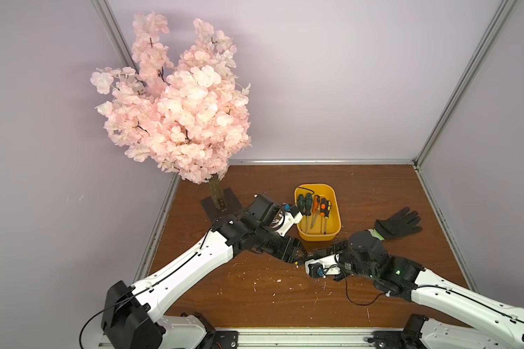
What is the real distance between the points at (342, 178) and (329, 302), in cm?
57.2
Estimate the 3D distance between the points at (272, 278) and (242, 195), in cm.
38.6
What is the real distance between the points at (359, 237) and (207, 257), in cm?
34.0
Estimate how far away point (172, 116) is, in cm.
57.8
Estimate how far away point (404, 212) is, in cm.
103.6
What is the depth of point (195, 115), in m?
0.596
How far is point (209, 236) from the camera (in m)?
0.519
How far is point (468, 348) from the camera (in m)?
0.529
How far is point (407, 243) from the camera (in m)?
0.968
